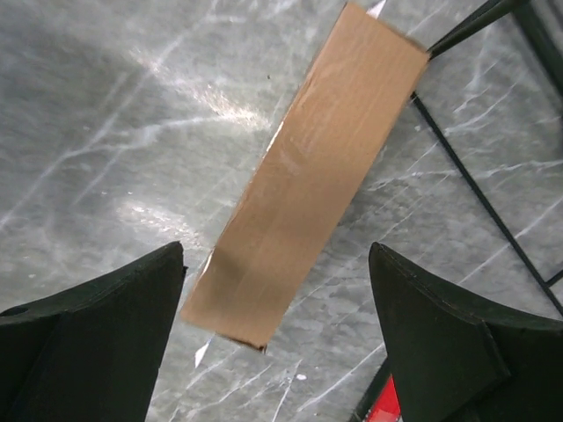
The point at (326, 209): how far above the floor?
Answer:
0.095 metres
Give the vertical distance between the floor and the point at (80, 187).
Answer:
0.000 metres
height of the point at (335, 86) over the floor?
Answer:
0.098 metres
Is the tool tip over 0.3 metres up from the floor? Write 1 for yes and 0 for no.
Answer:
0
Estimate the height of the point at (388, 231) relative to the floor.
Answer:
0.000 metres
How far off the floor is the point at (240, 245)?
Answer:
0.099 metres
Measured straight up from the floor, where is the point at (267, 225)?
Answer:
0.098 metres
